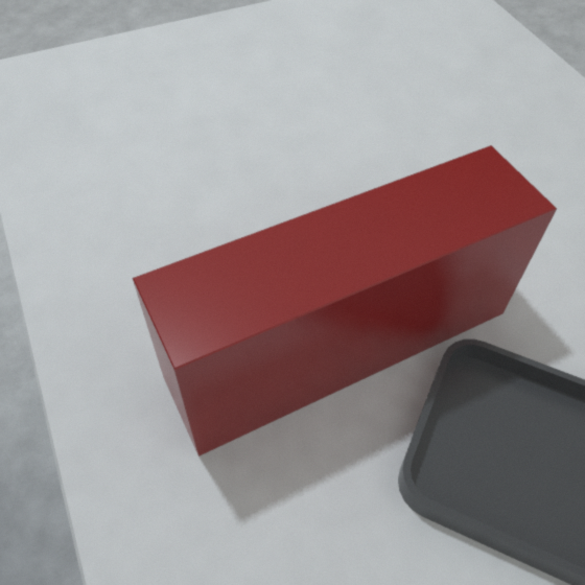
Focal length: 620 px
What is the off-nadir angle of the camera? 36°
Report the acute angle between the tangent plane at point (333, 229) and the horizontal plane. 0°
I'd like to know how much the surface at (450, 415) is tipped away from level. 0°
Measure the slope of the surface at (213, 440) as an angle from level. 90°
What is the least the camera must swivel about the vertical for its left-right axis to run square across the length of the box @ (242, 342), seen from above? 61°
